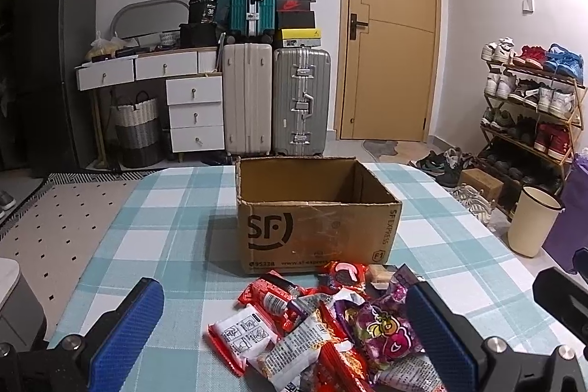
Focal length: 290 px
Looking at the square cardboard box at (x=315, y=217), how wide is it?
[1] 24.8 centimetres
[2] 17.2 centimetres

1

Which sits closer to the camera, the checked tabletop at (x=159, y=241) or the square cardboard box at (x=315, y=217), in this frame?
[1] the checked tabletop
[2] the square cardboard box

2

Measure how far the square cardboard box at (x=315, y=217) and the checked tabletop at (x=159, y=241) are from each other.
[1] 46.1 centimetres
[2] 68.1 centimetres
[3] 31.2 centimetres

3

